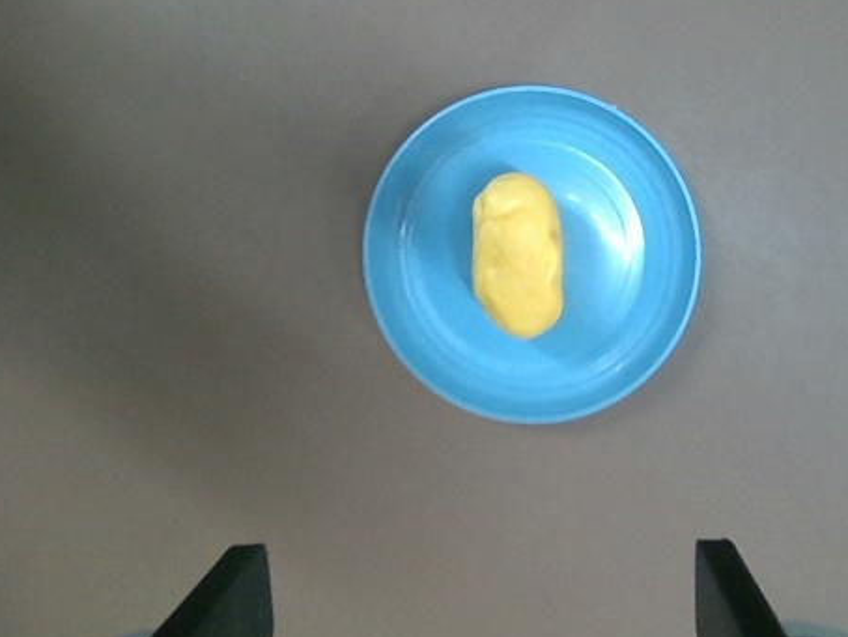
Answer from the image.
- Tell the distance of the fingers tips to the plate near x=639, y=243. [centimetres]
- Estimated at 29 centimetres.
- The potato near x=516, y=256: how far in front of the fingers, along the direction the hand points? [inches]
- Estimated 9 inches.
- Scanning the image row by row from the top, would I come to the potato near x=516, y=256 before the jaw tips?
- Yes.
